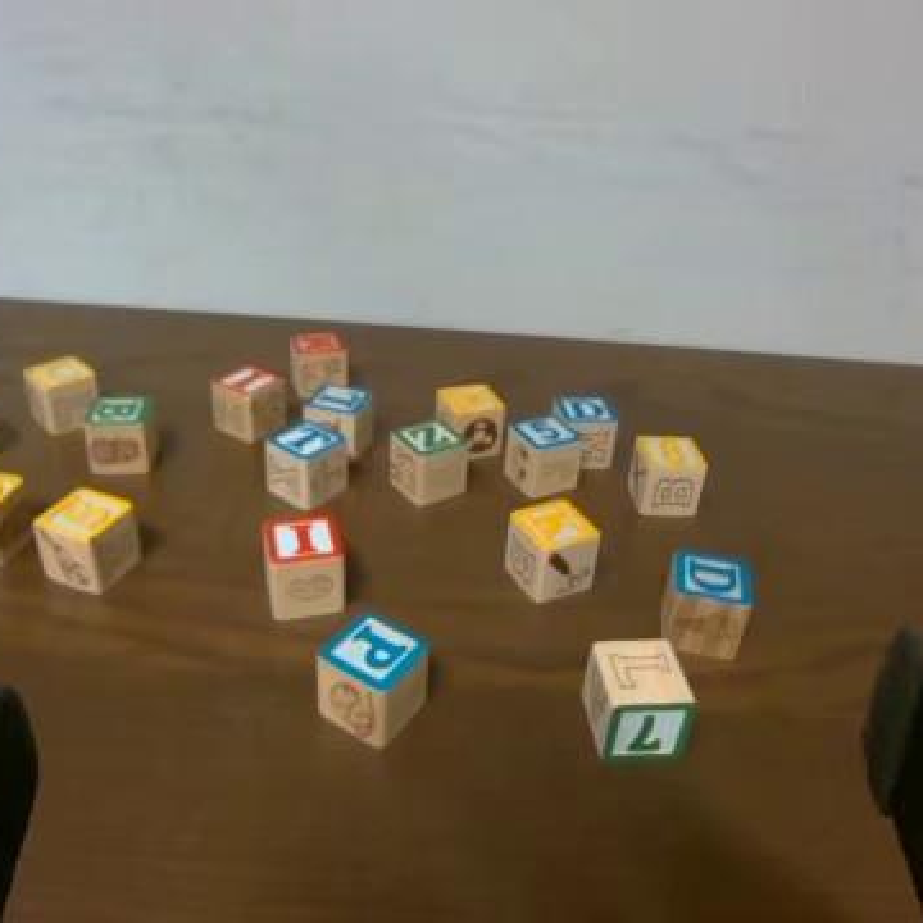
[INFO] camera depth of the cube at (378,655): 29.2cm
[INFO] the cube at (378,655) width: 4.1cm
